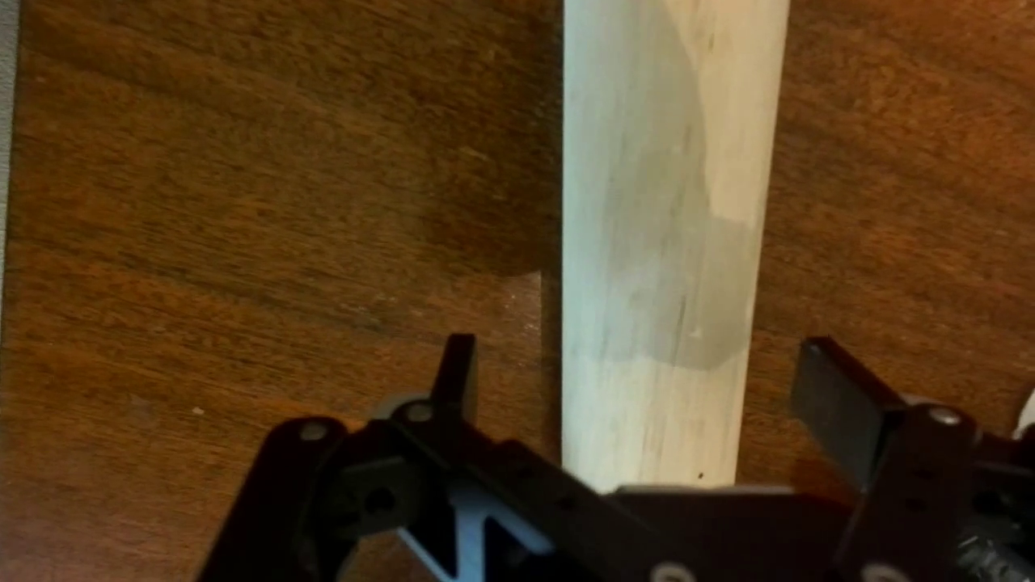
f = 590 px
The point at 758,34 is 0.045 meters above the table.
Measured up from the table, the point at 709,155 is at 0.049 meters.
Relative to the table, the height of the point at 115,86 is 0.000 meters.
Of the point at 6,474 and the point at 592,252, the point at 6,474 is lower.
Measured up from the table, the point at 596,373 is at 0.045 meters.
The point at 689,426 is 0.051 meters above the table.
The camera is 0.203 meters above the table.
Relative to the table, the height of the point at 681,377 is 0.051 meters.
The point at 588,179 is 0.040 meters above the table.
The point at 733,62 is 0.047 meters above the table.
